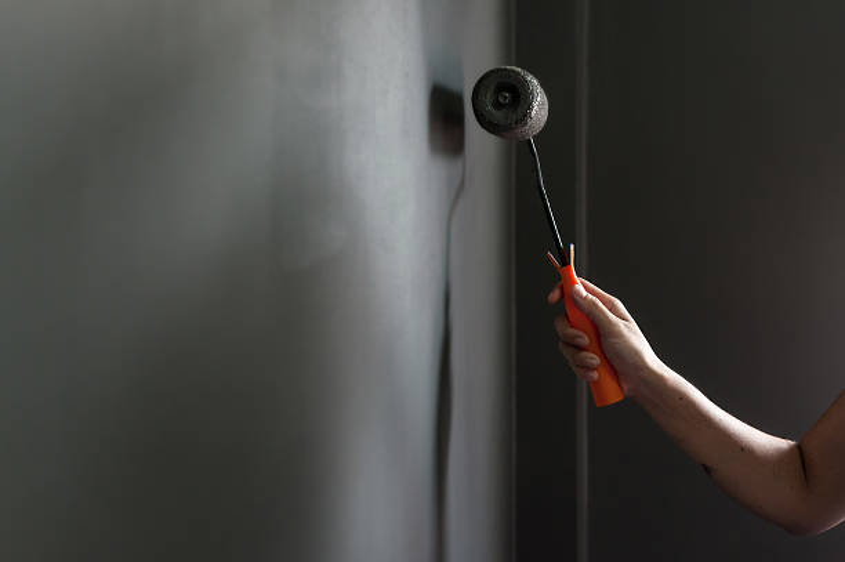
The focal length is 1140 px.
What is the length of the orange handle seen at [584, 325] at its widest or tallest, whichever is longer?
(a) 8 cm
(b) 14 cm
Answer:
b
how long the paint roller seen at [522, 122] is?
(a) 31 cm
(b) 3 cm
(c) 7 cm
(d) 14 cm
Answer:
a
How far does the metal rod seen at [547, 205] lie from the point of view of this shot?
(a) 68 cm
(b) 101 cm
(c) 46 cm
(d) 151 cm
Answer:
b
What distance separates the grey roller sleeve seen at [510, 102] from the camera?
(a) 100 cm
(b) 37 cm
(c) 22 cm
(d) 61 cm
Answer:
a
